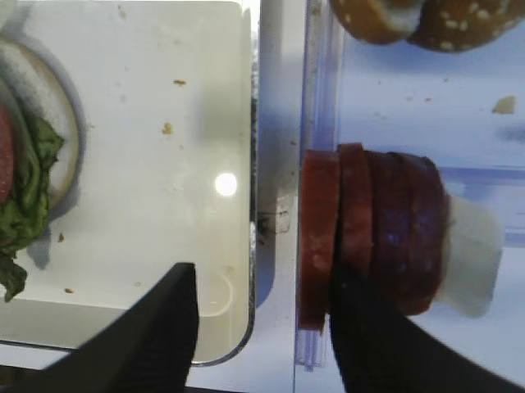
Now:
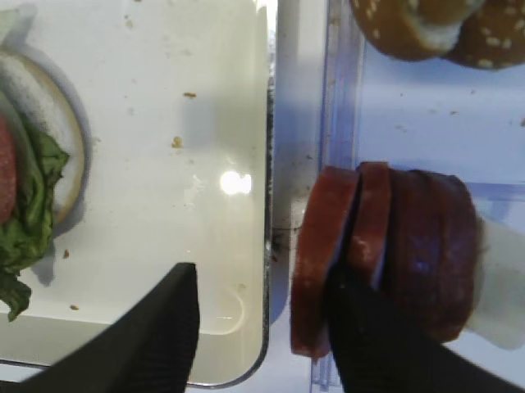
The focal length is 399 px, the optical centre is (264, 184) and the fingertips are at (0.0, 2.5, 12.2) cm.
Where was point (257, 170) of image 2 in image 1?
[243, 155]
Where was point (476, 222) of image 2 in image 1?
[443, 198]
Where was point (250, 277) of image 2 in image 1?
[238, 259]
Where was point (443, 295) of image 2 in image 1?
[412, 266]
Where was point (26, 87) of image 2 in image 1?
[23, 73]
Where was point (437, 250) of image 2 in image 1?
[406, 223]
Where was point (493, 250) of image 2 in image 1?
[458, 224]
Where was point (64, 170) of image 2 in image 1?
[59, 154]
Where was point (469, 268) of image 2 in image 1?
[437, 241]
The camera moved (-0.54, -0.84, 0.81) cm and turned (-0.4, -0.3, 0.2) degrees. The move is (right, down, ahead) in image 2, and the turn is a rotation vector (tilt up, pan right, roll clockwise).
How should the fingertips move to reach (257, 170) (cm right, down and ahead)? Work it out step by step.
Same point in image 1: (243, 155)
Lens distortion: small
With the camera's turn undone = (243, 155) rotated by (0.4, 0.3, -0.2) degrees = (245, 152)
Parallax in y = 152 - 170 = -18 px
Pixels from centre = 152 - 184 = -32 px
Depth = (focal length * move down - pixels from centre * move ahead) / parallax = (399 * (-0.84) - (-32) * 0.81) / (-18) = (-335.16 - (-25.92)) / (-18) = -309.24 / (-18) = 17.2 cm
Right of the camera = (x - centre x) * depth / focal length = (257 - 264) * 17.2 / 399 = -0.3 cm
Down from the camera = (y - centre y) * depth / focal length = (170 - 184) * 17.2 / 399 = -0.6 cm
Offset = (right, down, depth) - fingertips = (-0.3, -0.6, 17.2) - (0.0, 2.5, 12.2) = (-0.3, -3.1, 5.0) cm
Between the fingers? no
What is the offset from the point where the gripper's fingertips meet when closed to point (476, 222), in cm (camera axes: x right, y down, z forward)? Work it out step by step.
Same point in image 1: (443, 198)
Lens distortion: small
With the camera's turn undone = (443, 198) rotated by (0.4, 0.3, -0.2) degrees = (446, 195)
Parallax in x = 446 - 476 = -30 px
Pixels from centre = 446 - 264 = 182 px
Depth = (focal length * move right - pixels from centre * move ahead) / parallax = (399 * (-0.54) - 182 * 0.81) / (-30) = (-215.46 - 147.42) / (-30) = -362.88 / (-30) = 12.1 cm
Right of the camera = (x - centre x) * depth / focal length = (476 - 264) * 12.1 / 399 = 6.4 cm
Down from the camera = (y - centre y) * depth / focal length = (222 - 184) * 12.1 / 399 = 1.2 cm
Offset = (right, down, depth) - fingertips = (6.4, 1.2, 12.1) - (0.0, 2.5, 12.2) = (6.4, -1.3, -0.1) cm
Between the fingers? no
